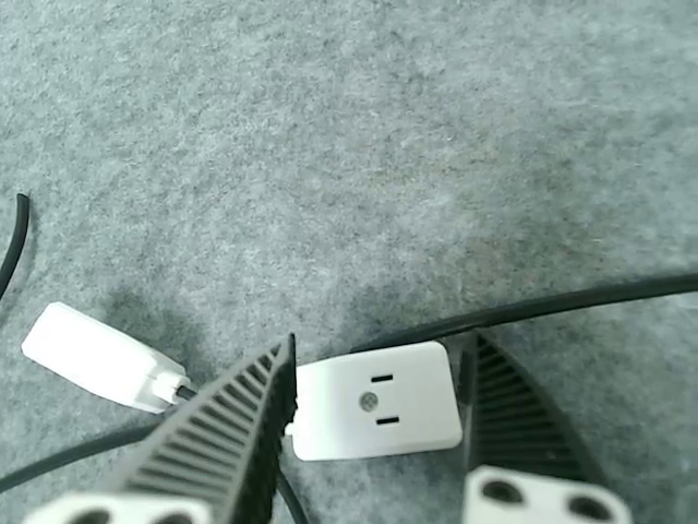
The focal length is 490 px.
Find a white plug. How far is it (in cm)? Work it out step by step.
Pixel: (100, 359)
Edges: (34, 325), (178, 398)
Apparent size = √((178 − 34)² + (398 − 325)²) = 161 px
True size ≈ 5.6 cm
Distance from the camera = focal length × true size / apparent size = 490 × 5.6 / 161 = 17.0 cm
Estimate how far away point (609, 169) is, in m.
0.171
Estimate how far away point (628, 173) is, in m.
0.169
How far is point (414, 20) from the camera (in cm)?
21.7
